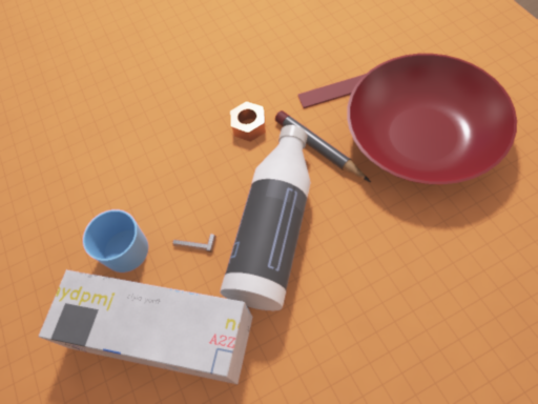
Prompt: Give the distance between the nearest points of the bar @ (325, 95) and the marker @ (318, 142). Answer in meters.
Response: ~0.024 m

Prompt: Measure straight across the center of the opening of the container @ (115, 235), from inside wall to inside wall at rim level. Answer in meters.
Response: ~0.052 m

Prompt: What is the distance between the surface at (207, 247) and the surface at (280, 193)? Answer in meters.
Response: ~0.102 m

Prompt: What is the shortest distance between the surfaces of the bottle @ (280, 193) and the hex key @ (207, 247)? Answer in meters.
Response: ~0.034 m

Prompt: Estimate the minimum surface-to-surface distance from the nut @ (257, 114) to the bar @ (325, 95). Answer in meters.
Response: ~0.049 m

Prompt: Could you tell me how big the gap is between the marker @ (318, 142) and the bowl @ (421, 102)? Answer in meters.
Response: ~0.018 m

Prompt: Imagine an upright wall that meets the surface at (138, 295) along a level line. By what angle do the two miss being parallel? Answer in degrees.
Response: ~90°

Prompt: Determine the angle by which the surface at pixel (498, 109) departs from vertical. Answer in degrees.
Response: ~37°

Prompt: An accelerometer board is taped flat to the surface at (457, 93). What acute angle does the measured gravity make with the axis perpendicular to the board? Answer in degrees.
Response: ~39°

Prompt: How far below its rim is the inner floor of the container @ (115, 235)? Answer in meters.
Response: ~0.041 m

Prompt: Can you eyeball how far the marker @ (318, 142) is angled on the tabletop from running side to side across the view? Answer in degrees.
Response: ~45°

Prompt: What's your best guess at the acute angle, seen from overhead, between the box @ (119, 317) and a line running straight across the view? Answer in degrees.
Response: ~12°

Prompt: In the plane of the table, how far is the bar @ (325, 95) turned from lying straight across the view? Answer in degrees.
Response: ~17°

